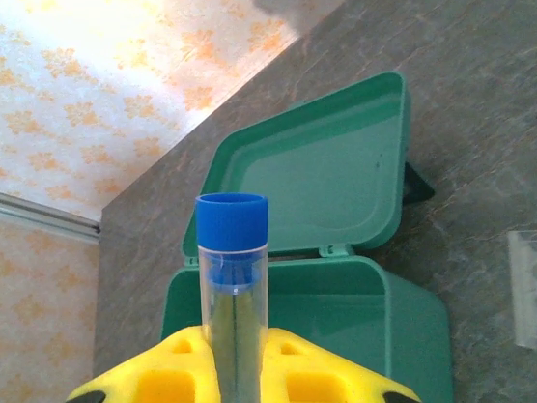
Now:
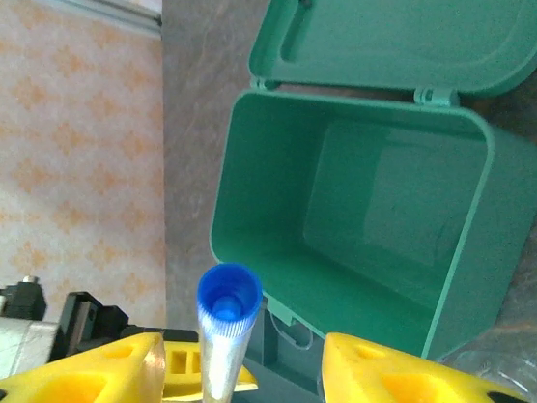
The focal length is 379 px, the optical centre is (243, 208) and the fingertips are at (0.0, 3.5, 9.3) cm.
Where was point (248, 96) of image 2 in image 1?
[183, 273]
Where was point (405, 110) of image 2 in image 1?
[315, 264]
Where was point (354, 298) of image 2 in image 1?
out of view
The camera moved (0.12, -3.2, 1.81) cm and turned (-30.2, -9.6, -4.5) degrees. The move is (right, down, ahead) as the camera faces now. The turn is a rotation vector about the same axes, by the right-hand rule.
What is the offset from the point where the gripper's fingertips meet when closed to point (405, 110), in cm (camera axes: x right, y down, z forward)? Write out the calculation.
Match in image 1: (315, 264)
Lens distortion: small
Corrected for the turn = (315, 264) rotated by (30.2, 9.6, 4.5) degrees = (395, 63)
Parallax in y = 63 - 110 = -47 px
Pixels from centre = 63 - 208 = -145 px
Depth = (focal length * move down - pixels from centre * move ahead) / parallax = (379 * (-3.2) - (-145) * 1.81) / (-47) = (-1212.8 - (-262.45)) / (-47) = -950.35 / (-47) = 20.2 cm
Right of the camera = (x - centre x) * depth / focal length = (405 - 243) * 20.2 / 379 = 8.6 cm
Down from the camera = (y - centre y) * depth / focal length = (110 - 208) * 20.2 / 379 = -5.2 cm
From the fingertips = (right, down, depth) - fingertips = (8.6, -5.2, 20.2) - (0.0, 3.5, 9.3) = (8.6, -8.7, 10.9) cm
If I closed now, would that point be between the fingertips? no
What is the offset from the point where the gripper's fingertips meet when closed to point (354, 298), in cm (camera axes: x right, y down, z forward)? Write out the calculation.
Match in image 1: out of view, so can't triangulate
Depth ~ 32.1 cm
Right of the camera = (x - centre x) * depth / focal length = (354 - 243) * 32.1 / 379 = 9.4 cm
Down from the camera = (y - centre y) * depth / focal length = (298 - 208) * 32.1 / 379 = 7.6 cm
From the fingertips = (right, down, depth) - fingertips = (9.4, 7.6, 32.1) - (0.0, 3.5, 9.3) = (9.4, 4.1, 22.8) cm
If I closed now, would that point be between the fingertips? no
